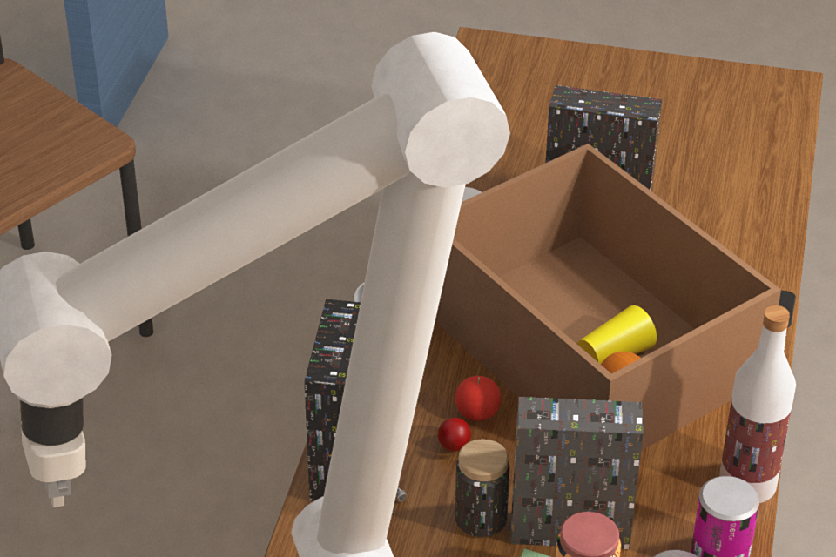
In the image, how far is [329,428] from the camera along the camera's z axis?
2.396m

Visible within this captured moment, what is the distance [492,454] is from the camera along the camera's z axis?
2.391m

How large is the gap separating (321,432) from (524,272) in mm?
552

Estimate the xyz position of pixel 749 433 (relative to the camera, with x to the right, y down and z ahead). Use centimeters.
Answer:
(41.9, 19.6, 241.2)

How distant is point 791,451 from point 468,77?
6.194 ft

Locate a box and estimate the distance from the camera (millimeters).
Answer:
[574,465], 2335 millimeters

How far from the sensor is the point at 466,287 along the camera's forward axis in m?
2.638

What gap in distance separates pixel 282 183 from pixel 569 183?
1.032 m

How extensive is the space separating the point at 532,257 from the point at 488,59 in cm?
53.4

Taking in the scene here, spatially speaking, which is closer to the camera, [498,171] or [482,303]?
[482,303]

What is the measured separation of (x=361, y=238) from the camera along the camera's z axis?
13.045 ft

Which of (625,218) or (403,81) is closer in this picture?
(403,81)

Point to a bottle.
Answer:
[760, 410]

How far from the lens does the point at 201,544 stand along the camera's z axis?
3.342 metres

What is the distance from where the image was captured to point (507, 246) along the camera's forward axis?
279.8 cm

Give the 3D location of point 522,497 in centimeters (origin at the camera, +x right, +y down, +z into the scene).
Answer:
(13.1, 27.3, 237.8)

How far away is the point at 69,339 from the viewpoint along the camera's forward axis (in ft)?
6.055

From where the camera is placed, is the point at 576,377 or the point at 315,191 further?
the point at 576,377

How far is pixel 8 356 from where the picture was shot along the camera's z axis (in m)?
1.836
